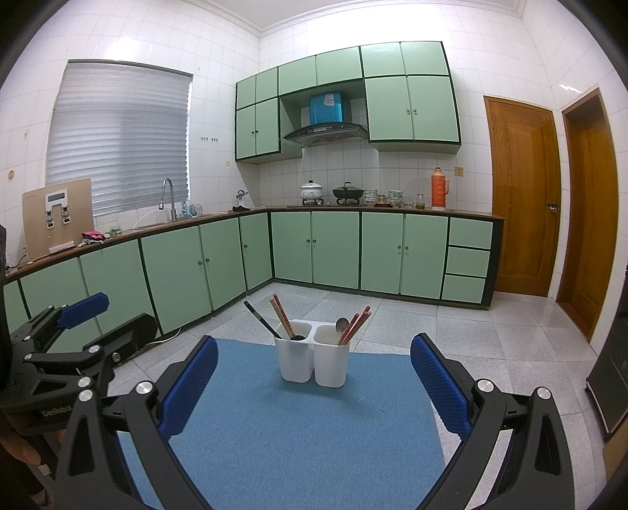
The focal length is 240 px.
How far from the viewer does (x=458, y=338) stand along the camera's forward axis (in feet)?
4.506

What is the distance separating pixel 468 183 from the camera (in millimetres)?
1902

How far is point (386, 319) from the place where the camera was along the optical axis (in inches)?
67.60

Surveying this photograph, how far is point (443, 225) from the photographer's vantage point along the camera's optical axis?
65.54 inches

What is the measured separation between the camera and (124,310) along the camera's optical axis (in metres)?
1.129

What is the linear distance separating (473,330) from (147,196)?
2797 millimetres

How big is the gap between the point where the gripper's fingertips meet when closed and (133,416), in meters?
0.100

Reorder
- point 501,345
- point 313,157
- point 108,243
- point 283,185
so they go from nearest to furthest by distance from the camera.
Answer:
point 108,243 → point 501,345 → point 313,157 → point 283,185

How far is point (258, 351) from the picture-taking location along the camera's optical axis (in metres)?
0.596

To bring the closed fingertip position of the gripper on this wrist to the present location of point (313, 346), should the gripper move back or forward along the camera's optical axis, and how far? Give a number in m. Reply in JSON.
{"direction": "forward", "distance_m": 0.311}

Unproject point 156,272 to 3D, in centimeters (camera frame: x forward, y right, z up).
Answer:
(133.8, -103.2, -3.1)

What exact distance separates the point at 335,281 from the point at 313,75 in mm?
2075

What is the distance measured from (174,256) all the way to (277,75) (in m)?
2.119

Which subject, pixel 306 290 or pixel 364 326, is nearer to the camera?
pixel 364 326

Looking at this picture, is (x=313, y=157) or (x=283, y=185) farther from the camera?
(x=283, y=185)

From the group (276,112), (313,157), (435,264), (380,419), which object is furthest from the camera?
(313,157)

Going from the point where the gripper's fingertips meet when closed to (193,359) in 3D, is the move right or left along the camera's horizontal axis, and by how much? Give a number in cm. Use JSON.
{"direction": "left", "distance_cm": 5.6}

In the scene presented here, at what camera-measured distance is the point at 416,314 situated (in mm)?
1741

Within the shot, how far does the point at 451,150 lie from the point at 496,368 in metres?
1.829

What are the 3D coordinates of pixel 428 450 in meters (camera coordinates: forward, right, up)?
(0.283, 0.192, -0.309)

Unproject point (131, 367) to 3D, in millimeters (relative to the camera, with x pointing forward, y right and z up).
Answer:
(1097, -1155, -630)

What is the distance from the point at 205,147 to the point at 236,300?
5.273ft

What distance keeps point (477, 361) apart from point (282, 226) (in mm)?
2027

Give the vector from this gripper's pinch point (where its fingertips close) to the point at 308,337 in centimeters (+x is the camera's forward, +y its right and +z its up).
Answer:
(32.3, -1.3, -9.8)

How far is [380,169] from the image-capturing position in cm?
227.4

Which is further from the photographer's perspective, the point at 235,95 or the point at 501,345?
the point at 235,95

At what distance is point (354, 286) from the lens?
2.179m
